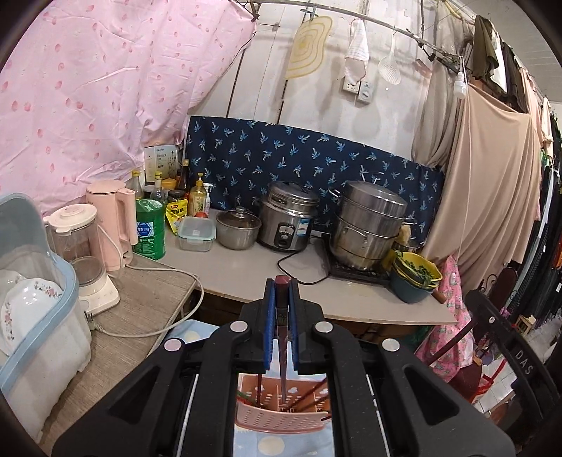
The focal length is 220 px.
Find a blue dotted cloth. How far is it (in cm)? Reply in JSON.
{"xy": [192, 334], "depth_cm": 47.7}
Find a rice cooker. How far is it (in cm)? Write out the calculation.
Pixel: (287, 213)
Endpoints: (261, 208), (312, 224)
Size in pixels = sqrt((312 - 261)^2 + (224 - 208)^2) = 53 px
Actual size: about 22.0 cm
Distance = focal length * actual size / size in pixels = 220 * 22.0 / 53 = 91.3 cm
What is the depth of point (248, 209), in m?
1.170
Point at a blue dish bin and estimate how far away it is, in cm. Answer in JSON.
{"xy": [410, 294], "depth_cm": 71.8}
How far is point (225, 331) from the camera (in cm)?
7.4
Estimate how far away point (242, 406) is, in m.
0.237
